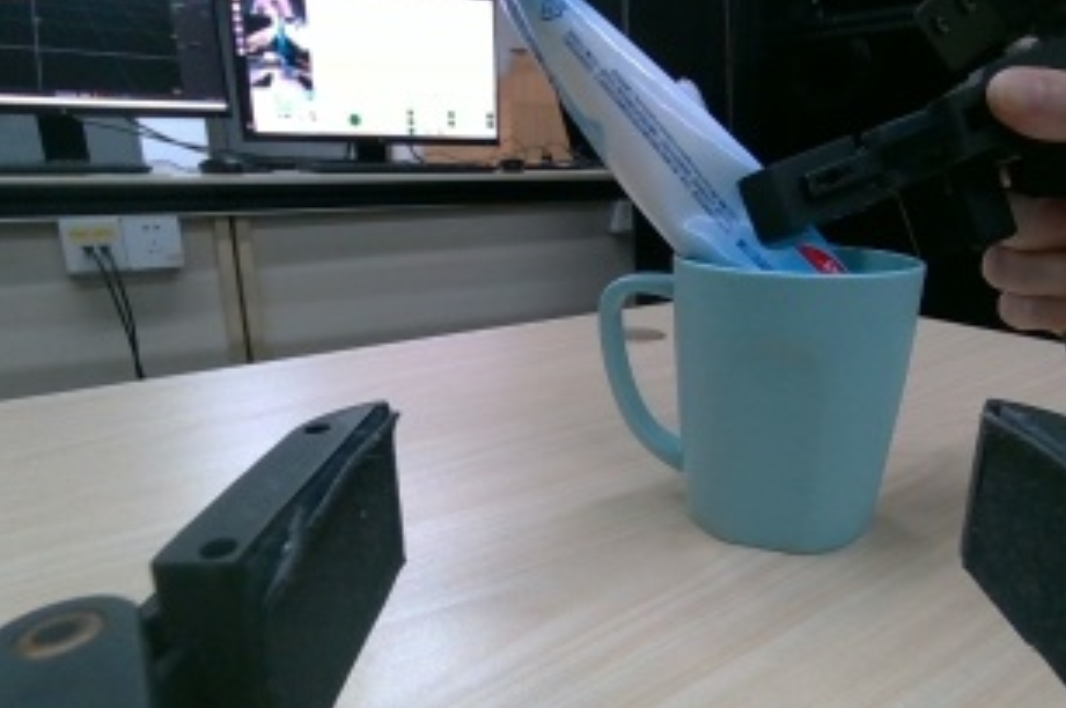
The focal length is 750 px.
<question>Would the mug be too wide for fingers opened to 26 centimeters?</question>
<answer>No.</answer>
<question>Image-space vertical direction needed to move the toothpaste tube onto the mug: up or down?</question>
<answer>down</answer>
